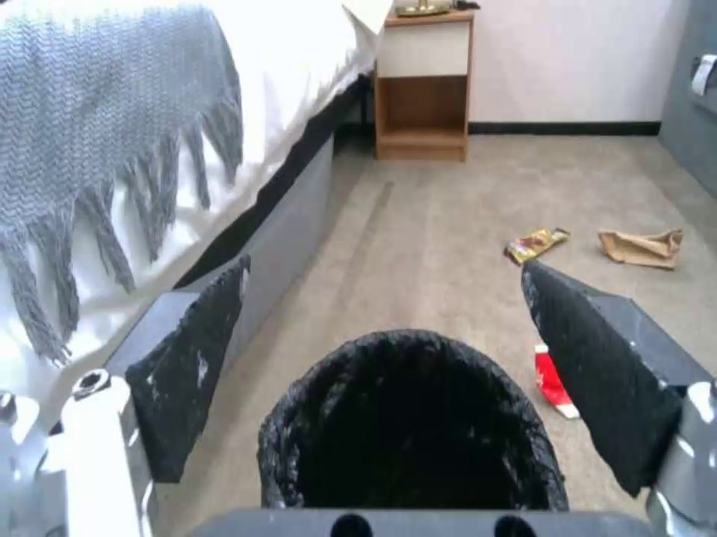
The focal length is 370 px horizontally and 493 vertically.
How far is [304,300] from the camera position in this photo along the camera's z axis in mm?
956

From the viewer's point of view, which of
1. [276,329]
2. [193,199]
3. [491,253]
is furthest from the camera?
[491,253]

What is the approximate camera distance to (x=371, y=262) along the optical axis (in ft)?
3.509

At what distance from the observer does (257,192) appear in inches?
28.17

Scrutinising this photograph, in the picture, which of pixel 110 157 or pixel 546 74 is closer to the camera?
pixel 110 157

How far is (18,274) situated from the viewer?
30.1 cm

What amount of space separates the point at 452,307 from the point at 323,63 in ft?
1.912

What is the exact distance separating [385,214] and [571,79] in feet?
3.429

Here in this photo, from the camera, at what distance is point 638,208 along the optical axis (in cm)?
116.8

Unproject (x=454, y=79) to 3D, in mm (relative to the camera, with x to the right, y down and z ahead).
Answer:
(417, -644, 1611)

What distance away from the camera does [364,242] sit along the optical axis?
1149mm

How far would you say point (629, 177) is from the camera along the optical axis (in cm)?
133.2

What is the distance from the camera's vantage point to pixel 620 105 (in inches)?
63.00

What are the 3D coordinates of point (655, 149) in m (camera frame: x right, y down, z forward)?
(1.225, -0.386, 1.499)

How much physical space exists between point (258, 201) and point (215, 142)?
0.245 meters

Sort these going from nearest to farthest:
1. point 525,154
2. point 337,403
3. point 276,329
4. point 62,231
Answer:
point 62,231
point 337,403
point 276,329
point 525,154

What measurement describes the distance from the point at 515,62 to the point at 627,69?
1.481ft

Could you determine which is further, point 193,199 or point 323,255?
point 323,255

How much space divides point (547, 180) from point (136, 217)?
1381 mm

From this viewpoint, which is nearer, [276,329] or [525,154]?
[276,329]

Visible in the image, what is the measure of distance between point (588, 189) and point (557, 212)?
0.202 m

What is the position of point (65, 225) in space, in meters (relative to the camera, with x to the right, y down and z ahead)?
(-0.280, -0.034, 0.344)

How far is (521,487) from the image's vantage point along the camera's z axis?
1.137 ft
